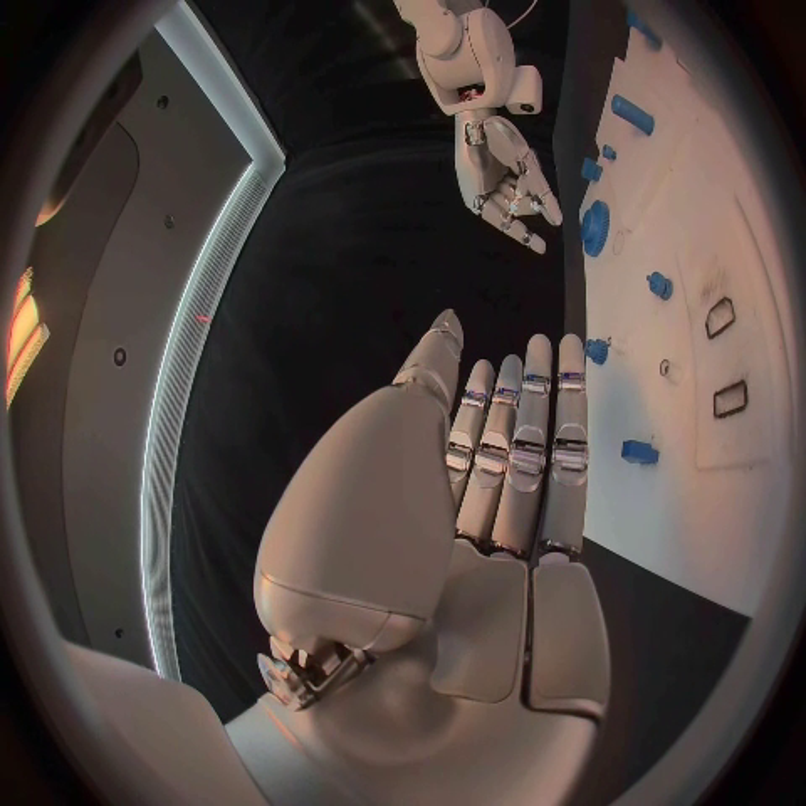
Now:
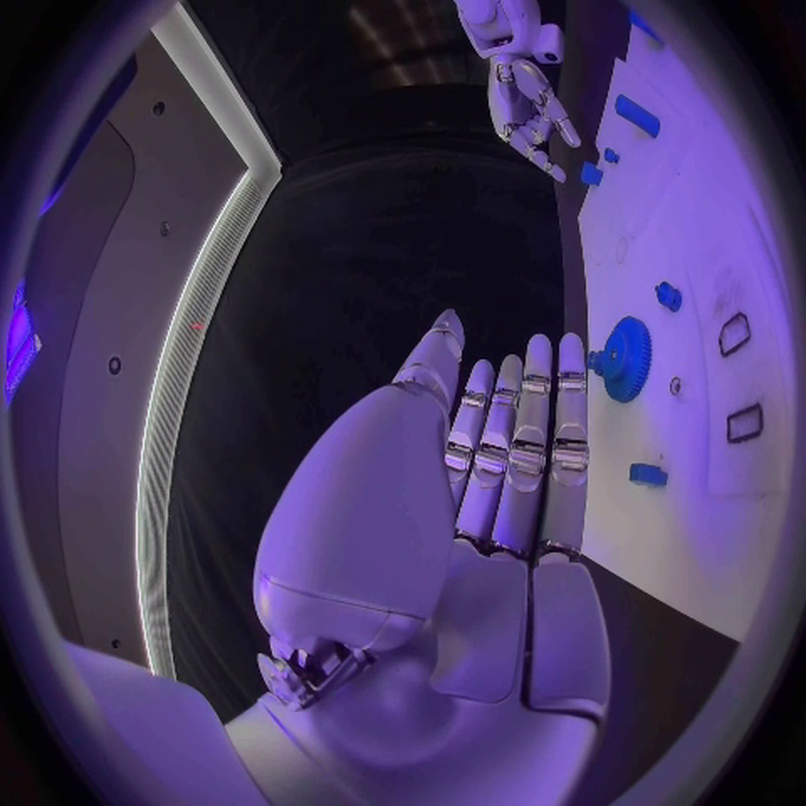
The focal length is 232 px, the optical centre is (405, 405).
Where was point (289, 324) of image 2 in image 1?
[295, 315]
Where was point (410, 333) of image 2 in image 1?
[415, 324]
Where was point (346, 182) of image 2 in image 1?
[351, 175]
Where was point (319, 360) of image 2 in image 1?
[325, 350]
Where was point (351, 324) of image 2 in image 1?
[357, 315]
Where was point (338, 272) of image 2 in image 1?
[343, 264]
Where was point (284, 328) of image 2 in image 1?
[290, 319]
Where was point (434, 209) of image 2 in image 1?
[438, 202]
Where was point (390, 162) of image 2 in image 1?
[394, 155]
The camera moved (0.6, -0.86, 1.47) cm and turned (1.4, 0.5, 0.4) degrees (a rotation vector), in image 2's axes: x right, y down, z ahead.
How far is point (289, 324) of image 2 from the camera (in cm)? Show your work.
Match in image 1: (295, 315)
Lens distortion: too large to triangulate
Depth ≈ 70.4 cm
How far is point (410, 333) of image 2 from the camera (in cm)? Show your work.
Match in image 1: (415, 324)
Lens distortion: too large to triangulate
Depth ≈ 61.4 cm
